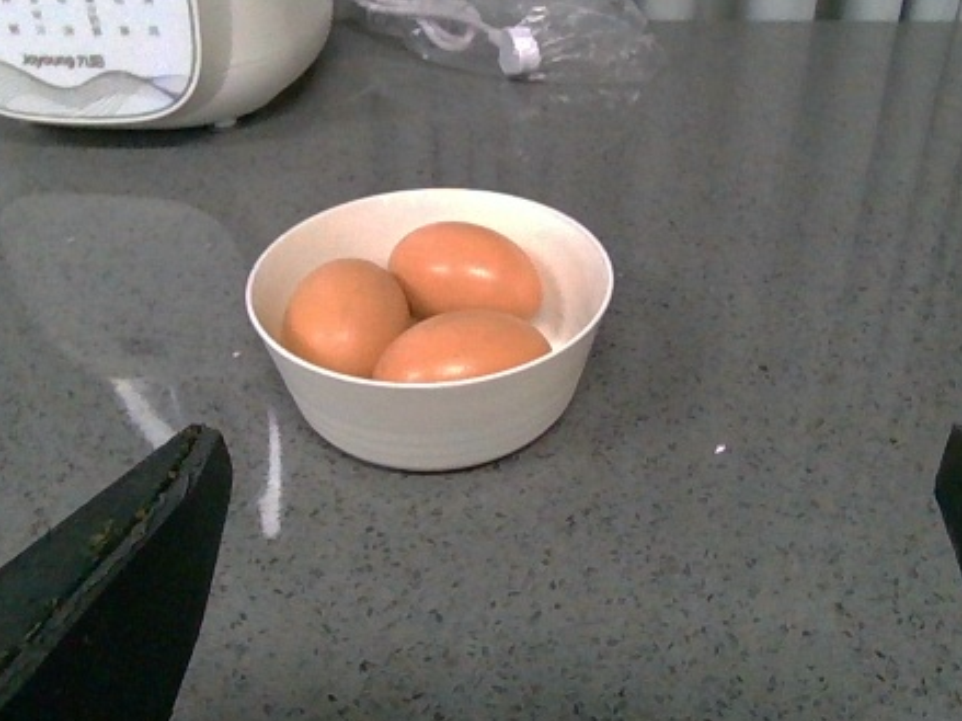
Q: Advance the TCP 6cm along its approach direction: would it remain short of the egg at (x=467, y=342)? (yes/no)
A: Yes
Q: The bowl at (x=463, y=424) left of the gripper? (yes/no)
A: Yes
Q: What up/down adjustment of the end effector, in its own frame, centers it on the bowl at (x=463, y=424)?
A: 9.9cm down
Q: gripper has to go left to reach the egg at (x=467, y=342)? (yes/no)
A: Yes
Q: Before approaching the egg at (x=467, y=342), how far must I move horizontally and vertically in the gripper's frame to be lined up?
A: 1.7cm left and 8.3cm down
